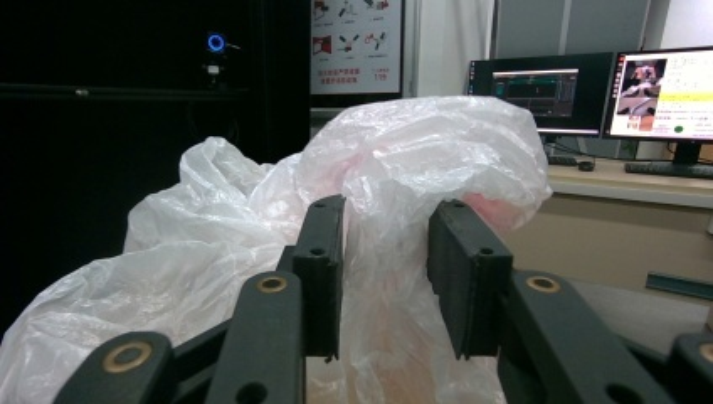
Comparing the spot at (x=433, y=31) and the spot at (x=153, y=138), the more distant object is the spot at (x=433, y=31).
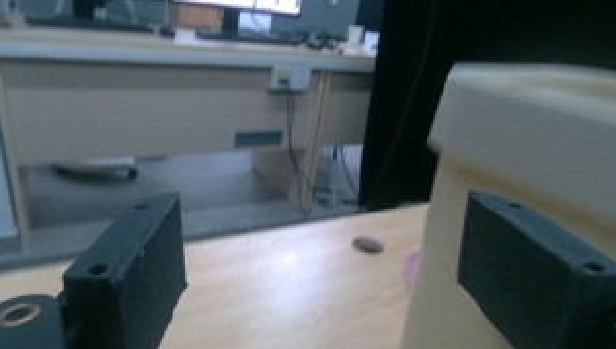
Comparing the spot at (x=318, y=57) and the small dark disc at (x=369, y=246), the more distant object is the spot at (x=318, y=57).
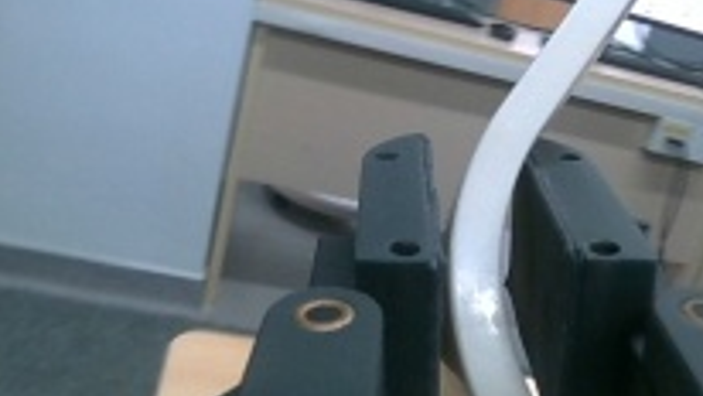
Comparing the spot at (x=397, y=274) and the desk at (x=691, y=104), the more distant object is the desk at (x=691, y=104).
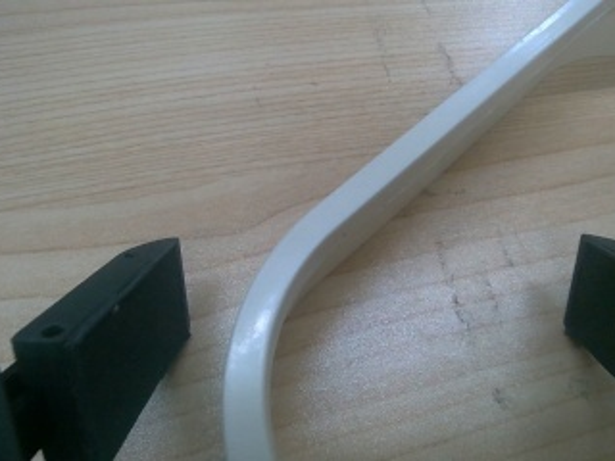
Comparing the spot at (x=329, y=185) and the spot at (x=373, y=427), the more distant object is the spot at (x=329, y=185).
